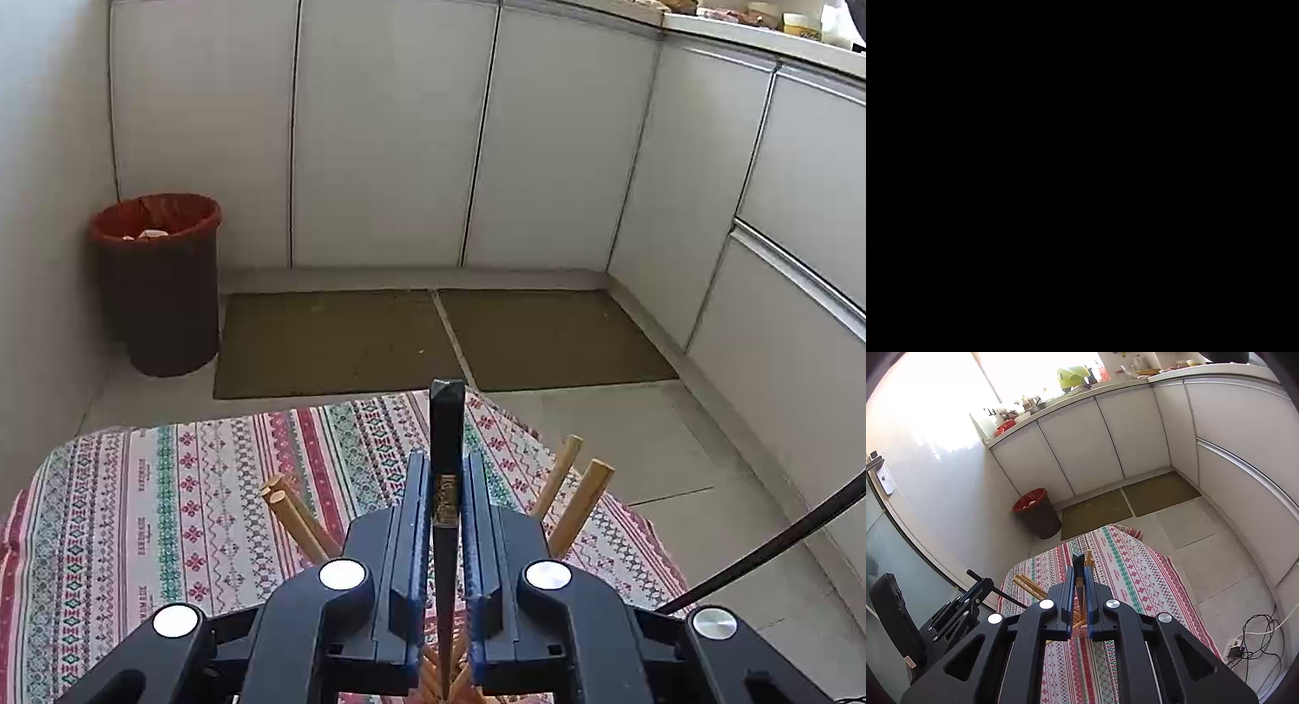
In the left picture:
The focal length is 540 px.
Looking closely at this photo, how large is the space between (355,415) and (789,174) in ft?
2.643

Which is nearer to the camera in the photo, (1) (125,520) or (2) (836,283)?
(1) (125,520)

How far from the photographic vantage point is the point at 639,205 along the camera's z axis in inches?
47.48

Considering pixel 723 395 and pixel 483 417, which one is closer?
pixel 483 417

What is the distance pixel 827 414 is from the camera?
2.265 feet

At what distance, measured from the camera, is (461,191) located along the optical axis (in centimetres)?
117.3

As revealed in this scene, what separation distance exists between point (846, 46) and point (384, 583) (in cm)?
159.9

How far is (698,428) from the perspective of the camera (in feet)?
3.303

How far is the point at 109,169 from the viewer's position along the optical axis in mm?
936

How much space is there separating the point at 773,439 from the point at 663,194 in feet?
1.972

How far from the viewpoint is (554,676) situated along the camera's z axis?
0.067 m

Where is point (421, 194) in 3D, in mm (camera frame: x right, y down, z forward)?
(-25, -348, 1158)

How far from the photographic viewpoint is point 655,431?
0.993 m

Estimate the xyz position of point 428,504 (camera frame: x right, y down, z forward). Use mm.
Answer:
(-1, 31, 106)

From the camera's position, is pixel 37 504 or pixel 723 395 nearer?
pixel 37 504

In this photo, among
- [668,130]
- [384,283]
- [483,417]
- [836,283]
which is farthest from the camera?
[384,283]

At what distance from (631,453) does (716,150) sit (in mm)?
625

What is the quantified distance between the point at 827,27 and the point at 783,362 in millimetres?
1021

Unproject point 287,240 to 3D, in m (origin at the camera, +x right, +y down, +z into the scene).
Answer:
(-0.329, -0.250, 1.160)

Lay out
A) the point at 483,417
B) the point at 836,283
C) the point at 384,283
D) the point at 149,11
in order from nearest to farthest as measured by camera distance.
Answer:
the point at 483,417 → the point at 836,283 → the point at 149,11 → the point at 384,283

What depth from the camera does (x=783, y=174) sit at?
0.748 metres

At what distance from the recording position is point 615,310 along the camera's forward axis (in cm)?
136.1

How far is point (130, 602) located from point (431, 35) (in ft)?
3.465
